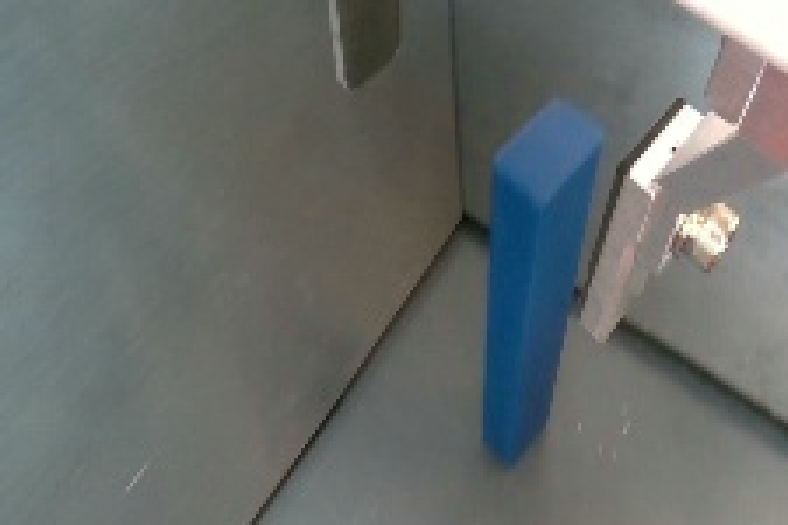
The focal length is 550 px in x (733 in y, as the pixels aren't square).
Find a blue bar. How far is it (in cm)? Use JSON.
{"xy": [544, 180], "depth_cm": 16.5}
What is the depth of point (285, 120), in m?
0.284
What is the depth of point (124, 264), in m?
0.238
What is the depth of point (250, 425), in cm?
26.7
